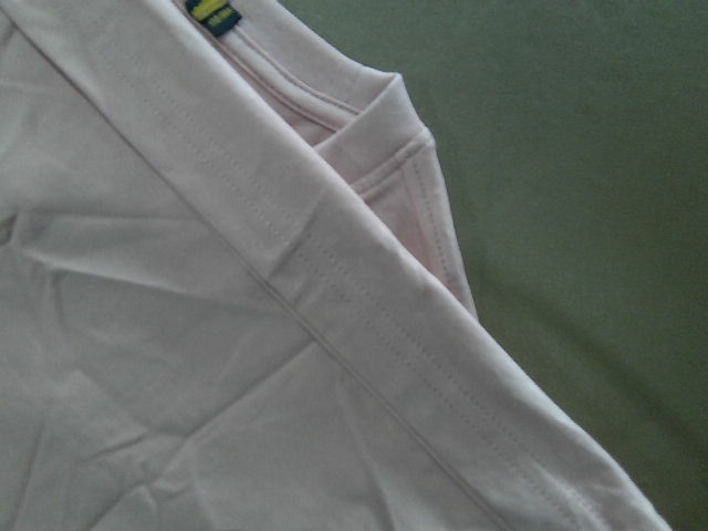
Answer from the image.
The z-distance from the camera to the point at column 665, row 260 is 16cm.
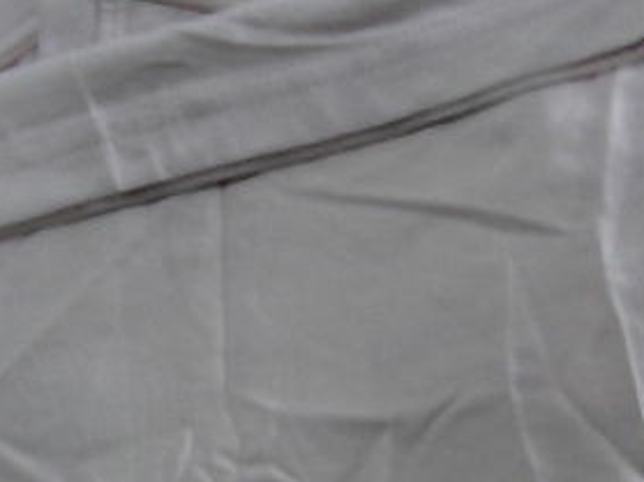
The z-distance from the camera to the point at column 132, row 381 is 25cm.
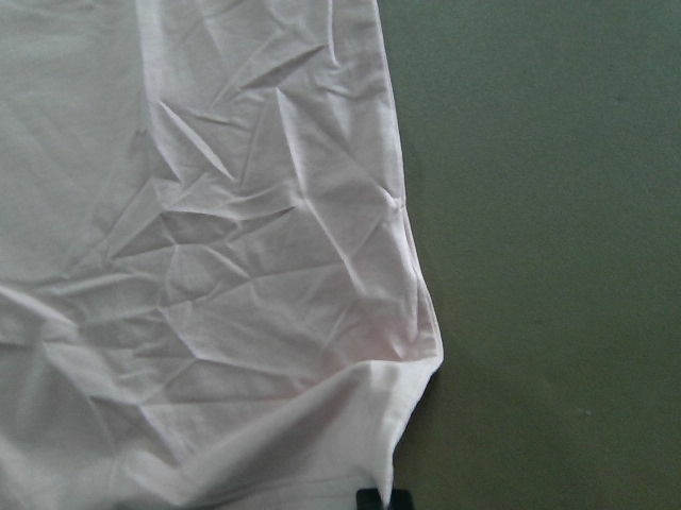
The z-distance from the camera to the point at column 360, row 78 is 22cm.
